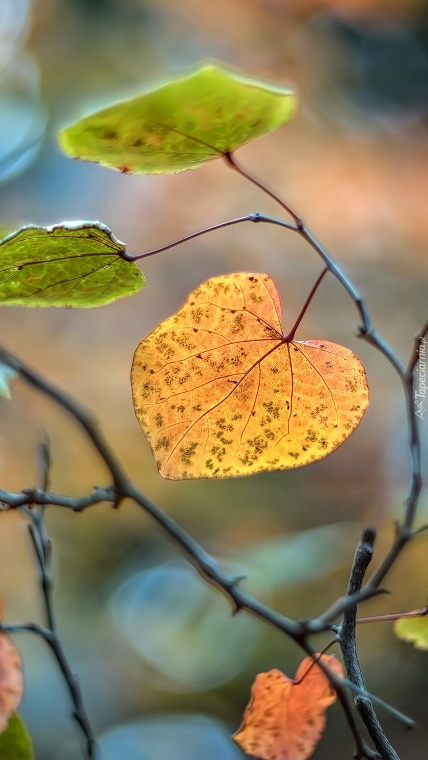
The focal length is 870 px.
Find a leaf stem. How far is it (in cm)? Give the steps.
Location: (198, 234)
Edge pixels: (121, 257), (292, 225)
Size in the image = sqrt((292 - 121)**2 + (257 - 225)**2) = 174 px
True size ~ 5.4 cm
Depth = focal length * true size / size in the image = 870 * 5.4 / 174 = 27.0 cm
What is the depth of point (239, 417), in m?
0.281
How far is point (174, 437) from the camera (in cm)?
27.7
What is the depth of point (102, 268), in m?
0.271
